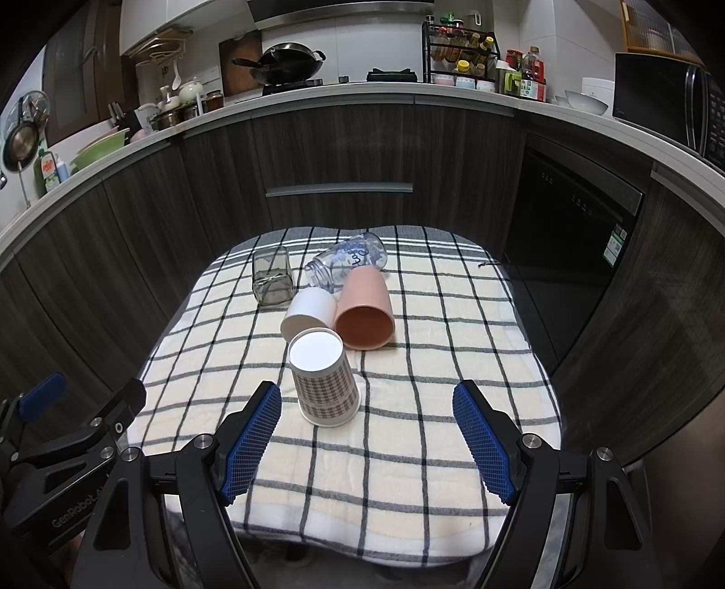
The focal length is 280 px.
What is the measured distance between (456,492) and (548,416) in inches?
5.81

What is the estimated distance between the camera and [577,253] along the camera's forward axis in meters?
0.541

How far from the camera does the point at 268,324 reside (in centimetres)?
40.1

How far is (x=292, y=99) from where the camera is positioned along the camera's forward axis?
28.76 inches

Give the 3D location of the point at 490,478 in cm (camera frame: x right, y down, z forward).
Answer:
(4.0, 5.3, 7.1)

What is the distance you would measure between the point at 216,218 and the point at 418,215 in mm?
903

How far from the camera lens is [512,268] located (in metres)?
1.001

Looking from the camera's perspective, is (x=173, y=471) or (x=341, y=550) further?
(x=341, y=550)

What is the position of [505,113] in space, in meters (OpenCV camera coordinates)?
(0.485, -0.691, 0.698)

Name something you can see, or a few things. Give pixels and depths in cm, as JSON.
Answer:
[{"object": "checked cloth", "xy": [408, 453], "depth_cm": 25.7}]

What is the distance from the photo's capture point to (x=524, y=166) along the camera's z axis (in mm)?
775

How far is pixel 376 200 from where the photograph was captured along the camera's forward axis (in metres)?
1.022

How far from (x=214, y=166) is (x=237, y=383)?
103.8 cm

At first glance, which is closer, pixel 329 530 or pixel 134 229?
pixel 329 530

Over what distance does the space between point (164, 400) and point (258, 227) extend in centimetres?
99.6

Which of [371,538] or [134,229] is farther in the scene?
[134,229]

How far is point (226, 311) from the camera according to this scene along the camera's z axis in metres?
0.425

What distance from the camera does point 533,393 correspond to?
0.962ft
